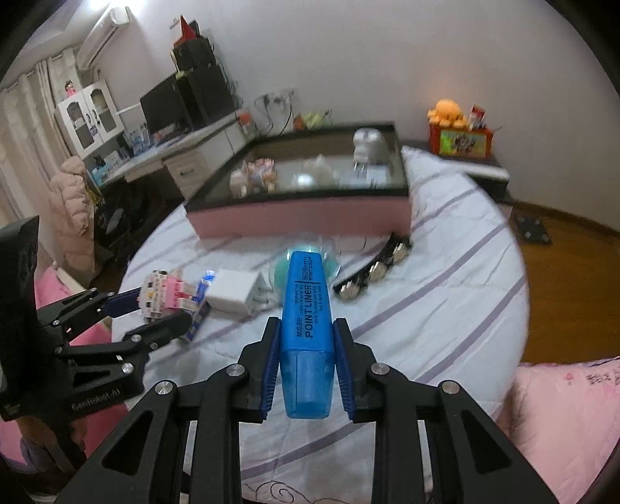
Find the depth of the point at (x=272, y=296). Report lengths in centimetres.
22.1 centimetres.
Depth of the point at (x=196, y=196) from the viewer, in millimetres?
308 millimetres.
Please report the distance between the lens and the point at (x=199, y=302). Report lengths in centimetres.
21.9 centimetres.
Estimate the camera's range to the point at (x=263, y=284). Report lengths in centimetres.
22.8 centimetres.
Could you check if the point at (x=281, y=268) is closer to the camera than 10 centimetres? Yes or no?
No.
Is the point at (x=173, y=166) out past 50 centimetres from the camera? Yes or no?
Yes.
